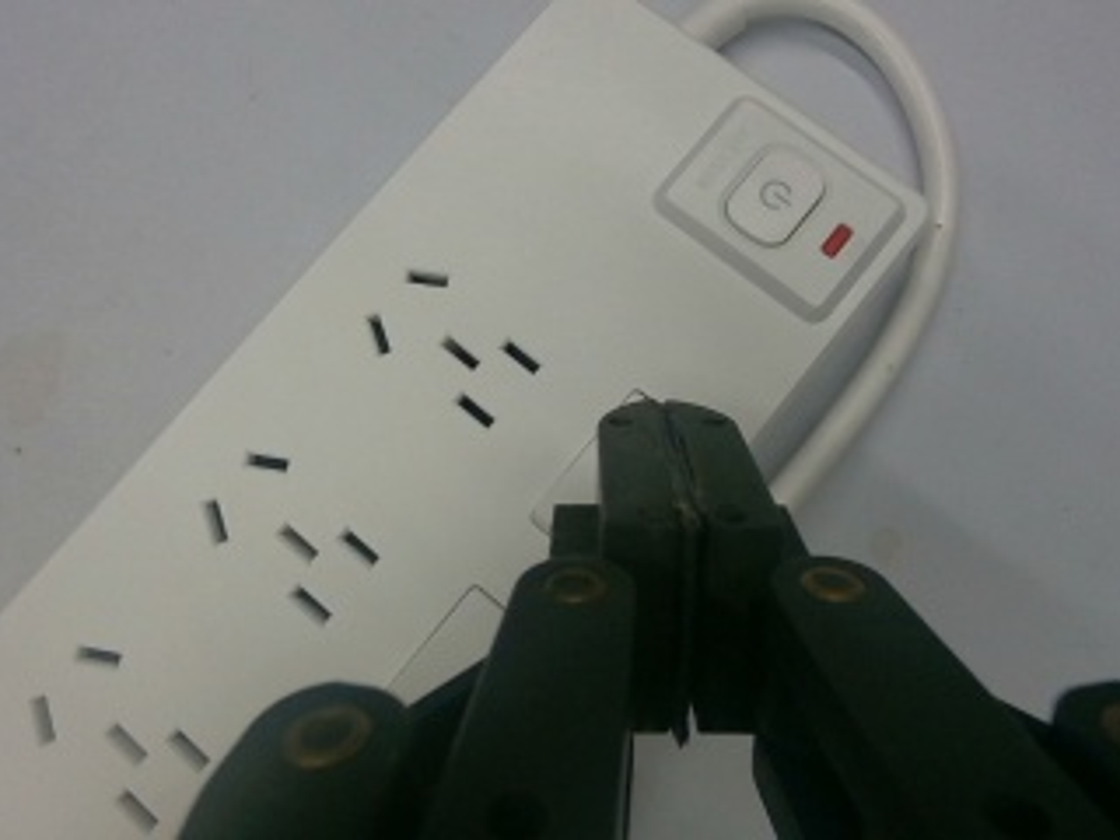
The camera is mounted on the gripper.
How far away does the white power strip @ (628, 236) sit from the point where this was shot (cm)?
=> 14.1 cm
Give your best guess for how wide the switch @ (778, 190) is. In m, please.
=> 0.013 m
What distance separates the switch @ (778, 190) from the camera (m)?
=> 0.138 m
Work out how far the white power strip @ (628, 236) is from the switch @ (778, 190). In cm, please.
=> 2.8 cm
